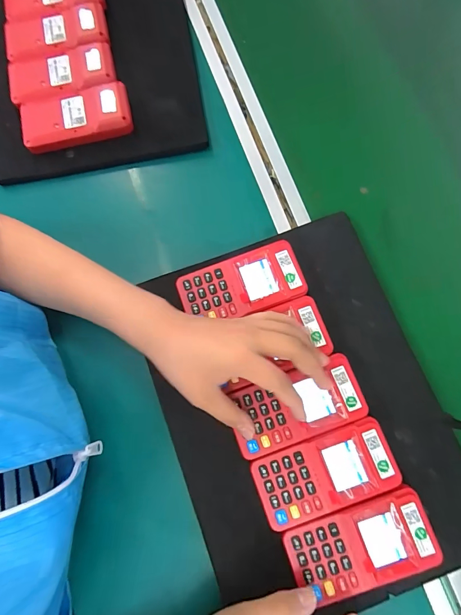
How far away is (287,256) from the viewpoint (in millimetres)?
349

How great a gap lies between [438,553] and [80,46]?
24.89 inches

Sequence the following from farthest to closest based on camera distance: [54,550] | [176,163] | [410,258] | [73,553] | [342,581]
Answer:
[410,258] > [176,163] > [73,553] > [342,581] > [54,550]

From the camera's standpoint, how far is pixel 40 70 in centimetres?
42.0

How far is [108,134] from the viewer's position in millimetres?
402

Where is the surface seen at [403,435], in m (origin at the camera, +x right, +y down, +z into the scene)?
(0.162, 0.120, 0.329)

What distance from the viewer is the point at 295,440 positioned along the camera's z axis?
0.315m

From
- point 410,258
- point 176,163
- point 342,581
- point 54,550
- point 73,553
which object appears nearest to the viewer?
point 54,550

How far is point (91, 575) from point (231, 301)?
283 mm

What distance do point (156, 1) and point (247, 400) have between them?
1.712 ft

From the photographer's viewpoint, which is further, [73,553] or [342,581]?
[73,553]

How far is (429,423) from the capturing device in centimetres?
33.0

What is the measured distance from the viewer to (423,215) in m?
0.687

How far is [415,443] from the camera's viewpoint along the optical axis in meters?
0.327

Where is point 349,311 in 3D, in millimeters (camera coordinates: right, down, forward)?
(123, 4, 361)

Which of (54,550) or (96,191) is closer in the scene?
(54,550)

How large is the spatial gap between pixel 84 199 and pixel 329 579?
0.469 meters

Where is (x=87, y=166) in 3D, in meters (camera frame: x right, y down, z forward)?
(-0.169, -0.166, 0.415)

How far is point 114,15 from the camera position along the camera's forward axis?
1.506 feet

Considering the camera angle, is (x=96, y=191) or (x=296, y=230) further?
(x=96, y=191)

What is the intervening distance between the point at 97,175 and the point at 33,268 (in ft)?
0.560

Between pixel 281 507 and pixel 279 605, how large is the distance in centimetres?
6.6

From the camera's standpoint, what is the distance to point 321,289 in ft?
1.221
